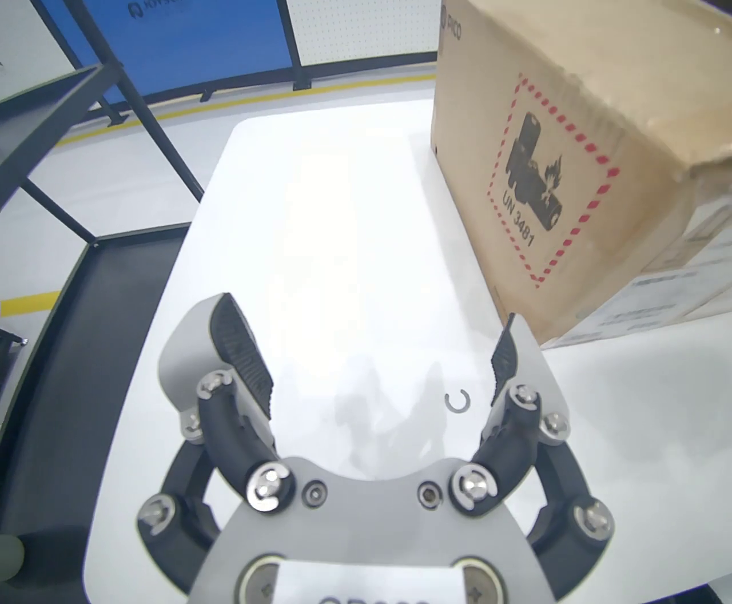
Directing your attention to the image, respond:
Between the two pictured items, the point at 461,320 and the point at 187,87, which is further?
the point at 187,87

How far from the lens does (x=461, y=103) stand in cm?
23.7

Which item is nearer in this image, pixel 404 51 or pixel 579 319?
pixel 579 319

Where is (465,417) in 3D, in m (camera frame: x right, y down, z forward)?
(0.068, 0.084, 0.199)

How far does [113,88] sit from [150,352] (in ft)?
8.94

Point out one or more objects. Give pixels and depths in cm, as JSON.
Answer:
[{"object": "small metal C-shaped clip", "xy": [458, 400], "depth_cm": 20.5}, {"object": "box", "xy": [573, 161], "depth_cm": 12.4}, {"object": "red-dashed hazard label", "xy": [549, 189], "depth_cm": 14.5}]

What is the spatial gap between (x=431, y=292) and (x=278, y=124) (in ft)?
1.26

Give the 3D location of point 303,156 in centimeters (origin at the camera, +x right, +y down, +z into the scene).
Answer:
(-9.8, -20.5, 37.8)

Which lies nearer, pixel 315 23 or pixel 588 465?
pixel 588 465

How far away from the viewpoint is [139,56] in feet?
5.35

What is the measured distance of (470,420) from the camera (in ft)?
0.65

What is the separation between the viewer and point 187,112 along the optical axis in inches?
74.76

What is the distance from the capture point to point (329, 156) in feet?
1.23

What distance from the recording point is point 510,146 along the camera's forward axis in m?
0.17

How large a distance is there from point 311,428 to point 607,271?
0.675 ft

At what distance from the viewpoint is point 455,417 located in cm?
19.9

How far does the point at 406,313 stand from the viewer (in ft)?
0.81

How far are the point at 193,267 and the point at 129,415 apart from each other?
15.2cm
